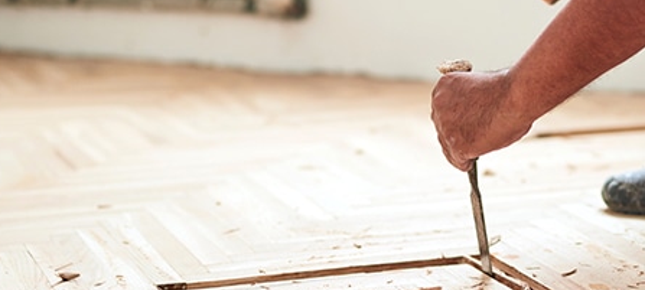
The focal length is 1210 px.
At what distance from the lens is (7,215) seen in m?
2.12

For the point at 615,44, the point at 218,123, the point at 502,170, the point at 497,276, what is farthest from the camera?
the point at 218,123

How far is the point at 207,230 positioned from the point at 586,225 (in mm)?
623

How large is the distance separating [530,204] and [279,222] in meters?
0.44

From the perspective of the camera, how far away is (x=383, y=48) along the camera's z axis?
137 inches

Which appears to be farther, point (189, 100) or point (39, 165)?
point (189, 100)

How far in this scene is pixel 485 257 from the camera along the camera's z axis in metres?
1.76

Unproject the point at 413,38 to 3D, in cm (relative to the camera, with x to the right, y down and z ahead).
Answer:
(26, -30, 343)

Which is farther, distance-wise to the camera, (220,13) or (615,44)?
(220,13)

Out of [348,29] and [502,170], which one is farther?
[348,29]

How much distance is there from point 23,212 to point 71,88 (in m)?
1.25

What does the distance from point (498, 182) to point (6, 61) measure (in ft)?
6.61

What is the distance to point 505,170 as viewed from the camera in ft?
7.66

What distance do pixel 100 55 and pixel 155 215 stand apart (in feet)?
5.96

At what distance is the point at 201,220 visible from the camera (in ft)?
6.82

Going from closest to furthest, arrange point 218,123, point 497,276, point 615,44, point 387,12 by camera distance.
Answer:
point 615,44 < point 497,276 < point 218,123 < point 387,12

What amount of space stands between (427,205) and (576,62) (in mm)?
744

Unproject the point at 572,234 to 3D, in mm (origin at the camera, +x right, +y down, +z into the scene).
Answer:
(398, 143, 1915)

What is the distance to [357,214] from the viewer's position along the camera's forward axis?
2.09 metres

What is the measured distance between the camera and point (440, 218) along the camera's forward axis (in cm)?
203

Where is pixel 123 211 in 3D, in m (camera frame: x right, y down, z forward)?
(-0.34, 0.12, 2.13)

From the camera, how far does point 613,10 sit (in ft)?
4.54

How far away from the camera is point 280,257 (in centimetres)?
185
